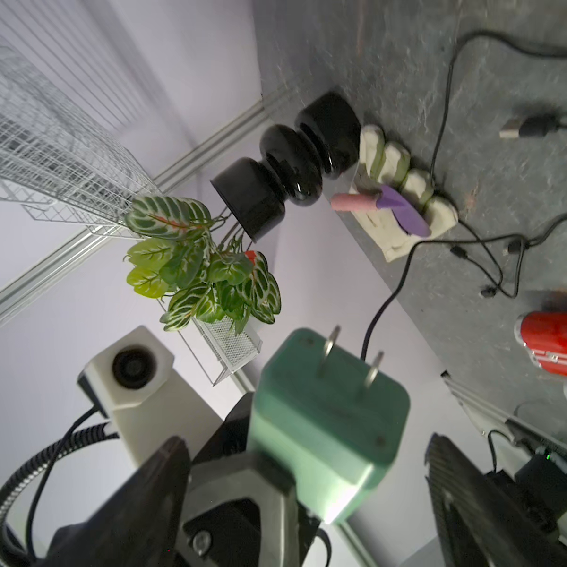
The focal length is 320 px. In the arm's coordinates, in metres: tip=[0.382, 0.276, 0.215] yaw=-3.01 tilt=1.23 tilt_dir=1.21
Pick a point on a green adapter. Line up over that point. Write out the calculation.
Green adapter: at (328, 408)
Where the gripper would land: (306, 457)
Gap right in the image ≈ -0.009 m, after correcting for the viewing angle (in raw pixels, the point is right of the landing spot)
Gap up in the image ≈ 0.013 m
Image right, in the arm's axes = (cos(yaw), sin(yaw)) = (cos(-3.01), sin(-3.01)) = (-0.991, -0.131)
Image up, in the arm's axes = (-sin(yaw), cos(yaw)) = (0.131, -0.991)
Move = gap right × image right + gap up × image up = -0.009 × (-0.991, -0.131) + 0.013 × (0.131, -0.991) = (0.011, -0.012) m
New position = tip + move = (0.382, 0.276) + (0.011, -0.012) = (0.393, 0.264) m
Length of the move = √(0.011² + (-0.012)²) = 0.016 m
Lined up before moving (within 0.02 m)? 0.016 < 0.02, so yes
